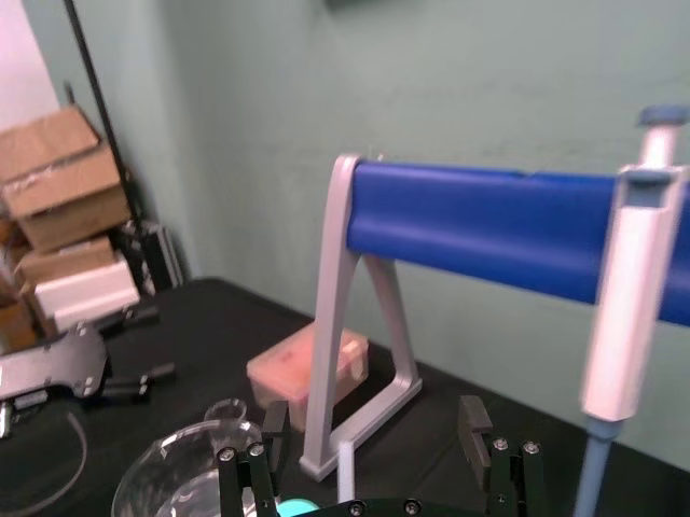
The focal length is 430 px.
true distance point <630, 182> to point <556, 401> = 64 centimeters
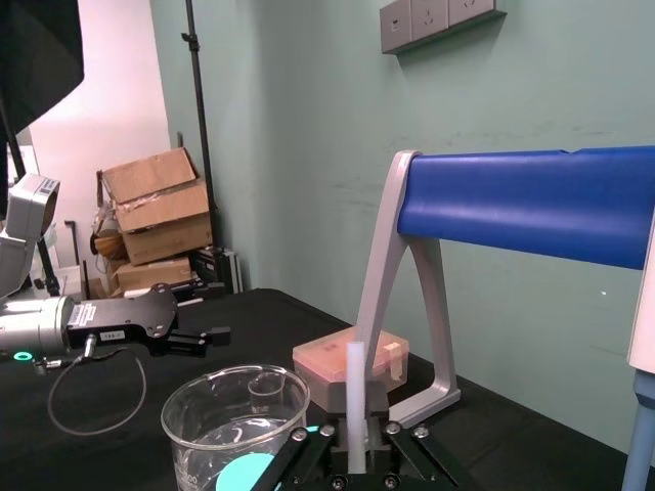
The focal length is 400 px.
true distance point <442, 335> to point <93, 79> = 248 centimeters
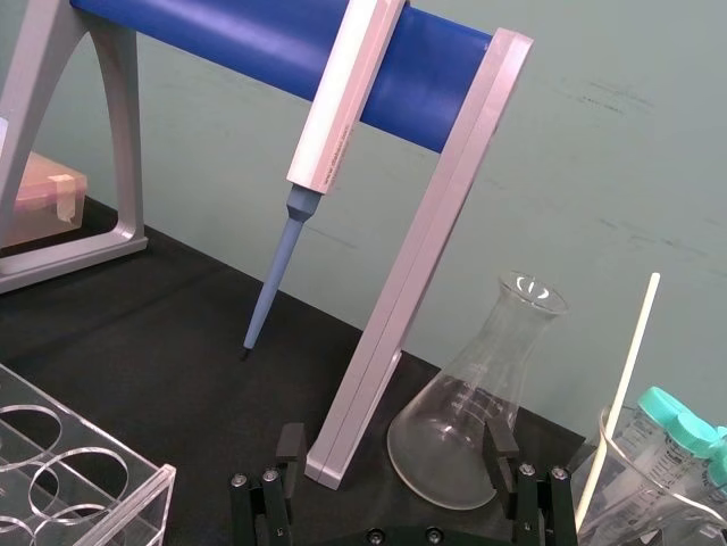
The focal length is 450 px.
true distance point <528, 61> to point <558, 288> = 30 centimeters
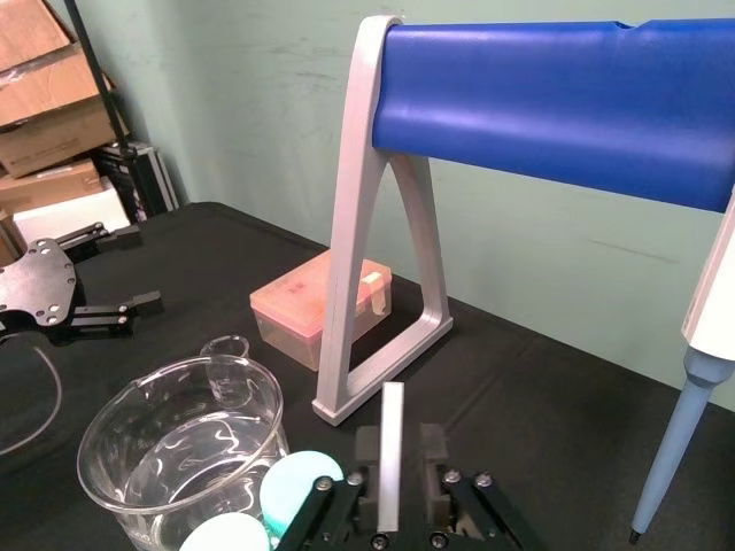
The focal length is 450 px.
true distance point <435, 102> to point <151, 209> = 101 centimeters
